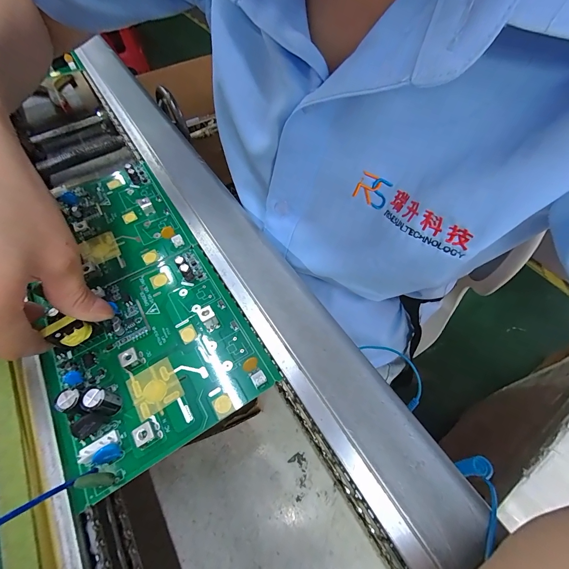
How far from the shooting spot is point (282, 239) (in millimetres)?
248

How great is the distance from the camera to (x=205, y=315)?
0.666 feet

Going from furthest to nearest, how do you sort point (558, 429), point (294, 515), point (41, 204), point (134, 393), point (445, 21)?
point (558, 429)
point (294, 515)
point (134, 393)
point (41, 204)
point (445, 21)

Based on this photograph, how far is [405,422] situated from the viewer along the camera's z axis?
16.2 centimetres

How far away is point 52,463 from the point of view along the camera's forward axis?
6.37 inches

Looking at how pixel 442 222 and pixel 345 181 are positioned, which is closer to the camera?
pixel 442 222

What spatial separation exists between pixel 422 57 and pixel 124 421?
0.754 feet

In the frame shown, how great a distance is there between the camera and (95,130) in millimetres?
526

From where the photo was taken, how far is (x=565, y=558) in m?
0.115

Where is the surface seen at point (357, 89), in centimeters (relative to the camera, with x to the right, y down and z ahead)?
(3.2, -8.6, 13.3)

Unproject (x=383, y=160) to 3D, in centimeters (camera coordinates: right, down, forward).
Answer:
(5.9, -7.4, 17.9)

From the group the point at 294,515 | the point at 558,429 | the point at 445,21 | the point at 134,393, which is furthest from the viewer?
the point at 558,429

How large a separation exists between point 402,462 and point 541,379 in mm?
645

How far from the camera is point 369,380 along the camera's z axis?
0.175 m

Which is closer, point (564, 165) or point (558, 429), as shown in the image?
point (564, 165)

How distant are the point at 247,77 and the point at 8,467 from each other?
0.256 m

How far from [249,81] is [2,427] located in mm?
246

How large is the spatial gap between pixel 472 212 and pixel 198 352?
173 millimetres

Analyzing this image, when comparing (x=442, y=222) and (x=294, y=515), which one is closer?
(x=442, y=222)

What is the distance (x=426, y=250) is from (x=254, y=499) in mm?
226

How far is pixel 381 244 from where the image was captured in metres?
0.186

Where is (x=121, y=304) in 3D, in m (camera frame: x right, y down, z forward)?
(-0.118, 0.014, 0.219)

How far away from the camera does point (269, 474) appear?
248 mm
